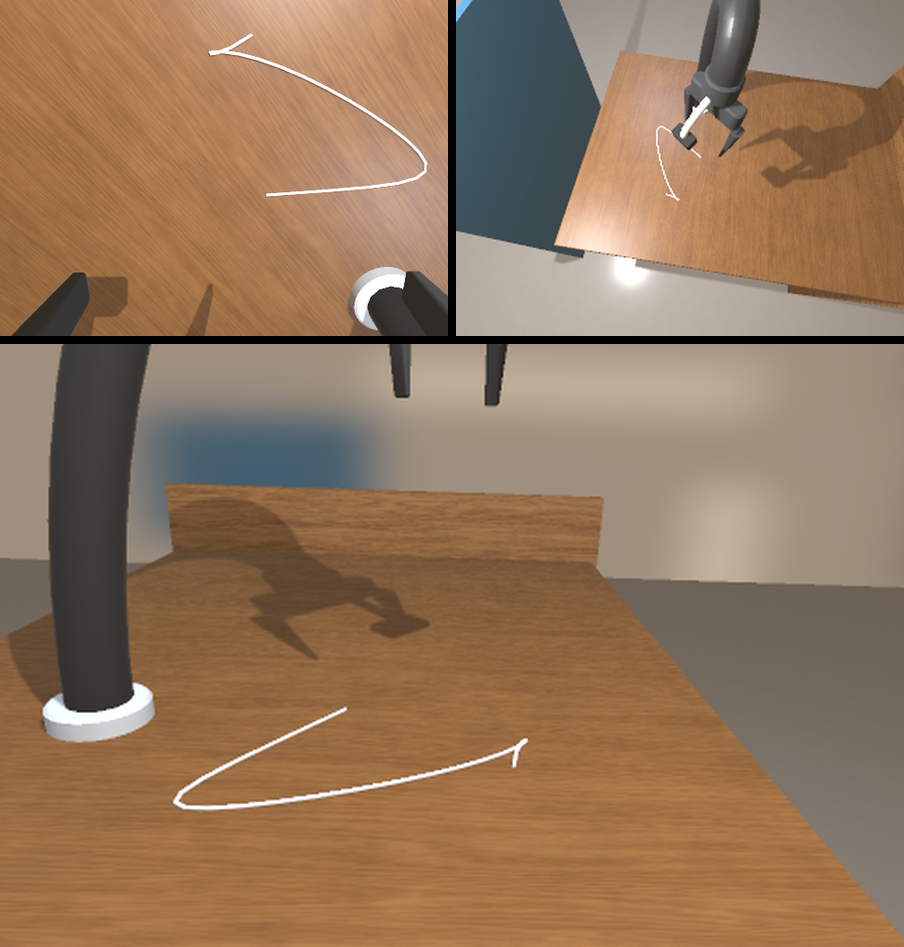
Query: is the spot at <434, 71> behind the spot at <234, 304> depth-wise
Result: no
Query: what is distance of the spot at <168, 122> to the camera
In mm, please.
Result: roughly 387 millimetres
Query: Tell me the distance between the camera and the spot at <256, 125>. In mm, please.
Result: roughly 389 millimetres
